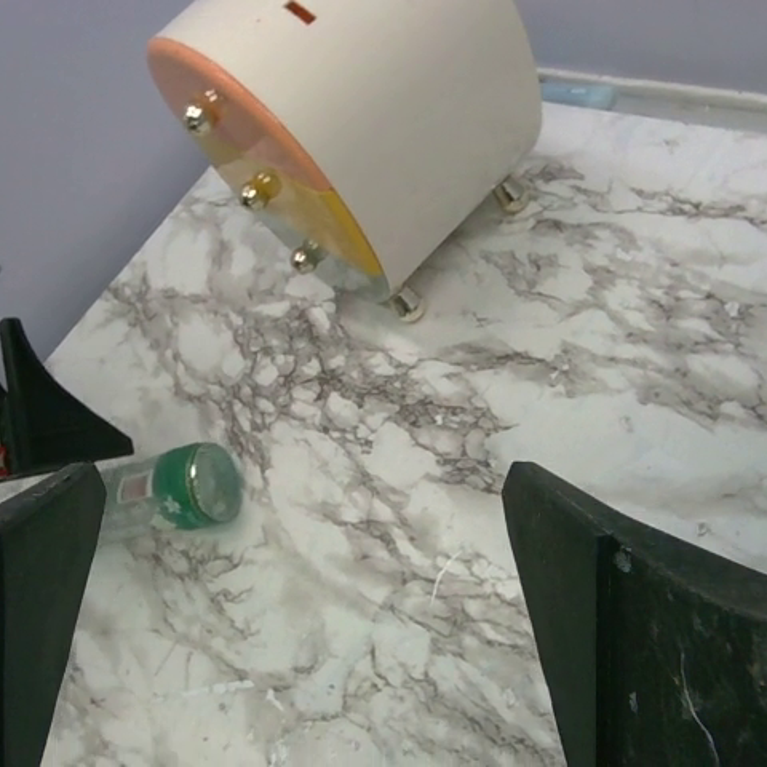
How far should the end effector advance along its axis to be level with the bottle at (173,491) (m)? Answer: 0.186
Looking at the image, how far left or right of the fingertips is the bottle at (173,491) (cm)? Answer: 10.6 to the left
